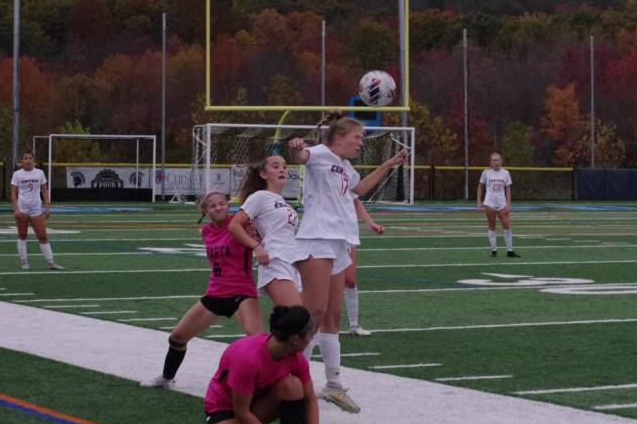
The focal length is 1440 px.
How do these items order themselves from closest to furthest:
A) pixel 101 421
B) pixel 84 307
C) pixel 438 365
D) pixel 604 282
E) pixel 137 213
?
pixel 101 421
pixel 438 365
pixel 84 307
pixel 604 282
pixel 137 213

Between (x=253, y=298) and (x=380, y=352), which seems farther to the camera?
(x=380, y=352)

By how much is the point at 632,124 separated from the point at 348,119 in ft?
234

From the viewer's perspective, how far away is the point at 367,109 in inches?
1256

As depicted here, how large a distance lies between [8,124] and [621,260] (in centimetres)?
4642

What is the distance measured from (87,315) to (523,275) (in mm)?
6653

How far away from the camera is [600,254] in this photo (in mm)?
21455

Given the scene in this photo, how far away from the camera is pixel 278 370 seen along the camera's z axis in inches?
254

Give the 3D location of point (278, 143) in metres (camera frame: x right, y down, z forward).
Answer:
(-0.97, -1.65, 34.78)

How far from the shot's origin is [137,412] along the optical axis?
8117 millimetres

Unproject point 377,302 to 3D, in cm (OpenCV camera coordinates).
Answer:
(59, 90, 1430)

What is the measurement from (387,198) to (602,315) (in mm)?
27219

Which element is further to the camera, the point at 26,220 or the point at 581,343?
the point at 26,220

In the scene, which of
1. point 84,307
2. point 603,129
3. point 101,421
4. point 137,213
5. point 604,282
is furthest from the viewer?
point 603,129

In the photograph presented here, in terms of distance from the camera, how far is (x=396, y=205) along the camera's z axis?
40845 mm

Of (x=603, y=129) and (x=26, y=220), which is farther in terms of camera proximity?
(x=603, y=129)

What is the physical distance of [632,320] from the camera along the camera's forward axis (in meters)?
12.7

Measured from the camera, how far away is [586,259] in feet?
67.0

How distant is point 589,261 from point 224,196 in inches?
470

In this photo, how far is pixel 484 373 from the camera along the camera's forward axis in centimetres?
958

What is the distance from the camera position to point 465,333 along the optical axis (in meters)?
11.7

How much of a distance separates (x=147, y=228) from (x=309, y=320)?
21487 millimetres

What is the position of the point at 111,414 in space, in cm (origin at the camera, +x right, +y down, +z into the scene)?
(-115, 113, 804)
